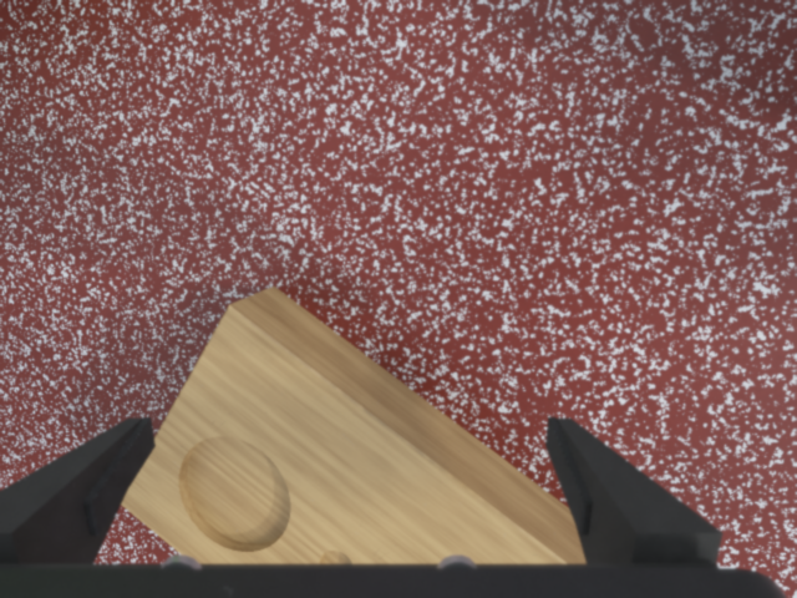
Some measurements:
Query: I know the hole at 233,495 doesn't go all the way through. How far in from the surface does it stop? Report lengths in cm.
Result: 0.4
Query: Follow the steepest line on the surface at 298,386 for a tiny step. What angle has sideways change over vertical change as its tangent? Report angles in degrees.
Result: 90
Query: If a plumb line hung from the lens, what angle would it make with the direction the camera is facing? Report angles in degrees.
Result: 21
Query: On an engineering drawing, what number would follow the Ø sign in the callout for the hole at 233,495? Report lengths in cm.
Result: 3.3
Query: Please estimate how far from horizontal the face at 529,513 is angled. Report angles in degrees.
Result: 90
